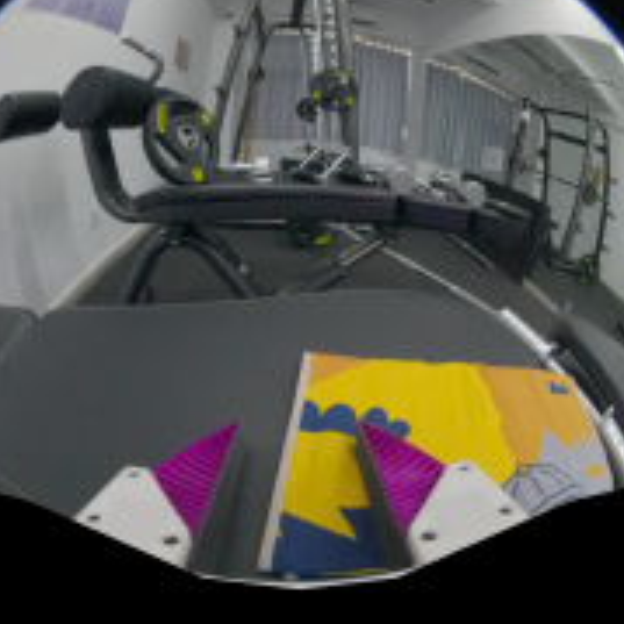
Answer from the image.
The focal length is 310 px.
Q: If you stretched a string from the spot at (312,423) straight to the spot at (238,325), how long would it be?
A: around 138 millimetres
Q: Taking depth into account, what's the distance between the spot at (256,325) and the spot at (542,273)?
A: around 3330 millimetres
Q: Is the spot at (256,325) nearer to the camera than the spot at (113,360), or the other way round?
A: the spot at (113,360)
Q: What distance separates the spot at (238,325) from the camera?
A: around 304 millimetres
